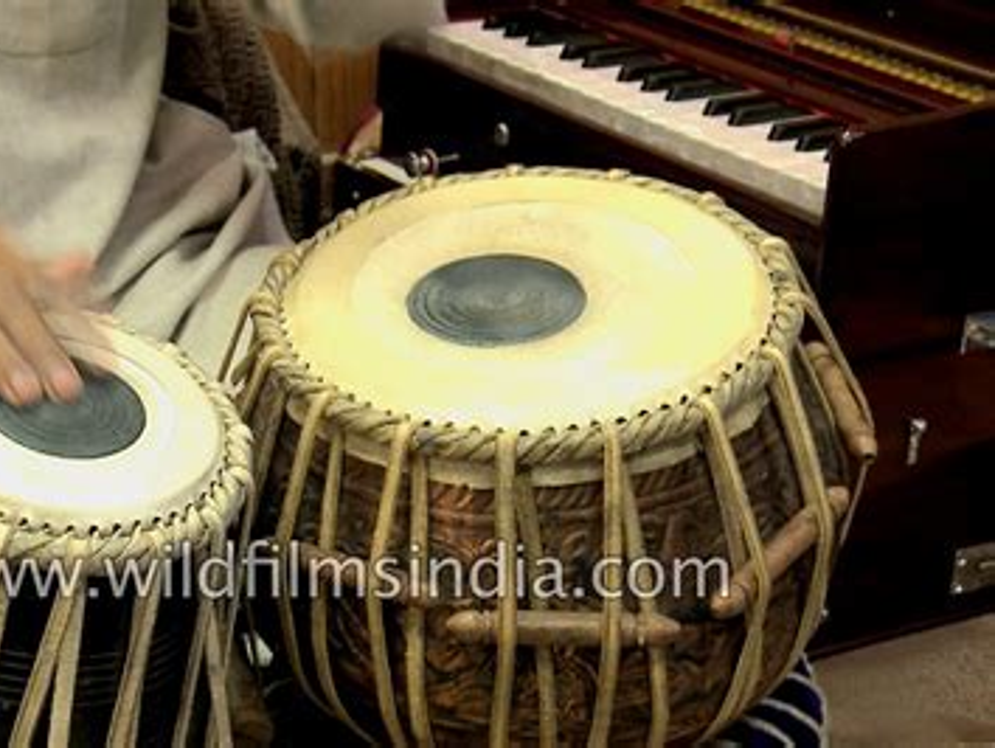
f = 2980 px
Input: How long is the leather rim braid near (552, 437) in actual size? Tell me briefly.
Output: Roughly 0.26 meters.
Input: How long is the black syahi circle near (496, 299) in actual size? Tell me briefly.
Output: Roughly 0.08 meters.
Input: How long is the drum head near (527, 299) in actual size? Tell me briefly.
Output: Roughly 0.22 meters.
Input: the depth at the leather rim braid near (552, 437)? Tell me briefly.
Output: Approximately 1.26 meters.
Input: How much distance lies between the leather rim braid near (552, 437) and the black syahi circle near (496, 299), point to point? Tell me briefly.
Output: roughly 0.10 meters
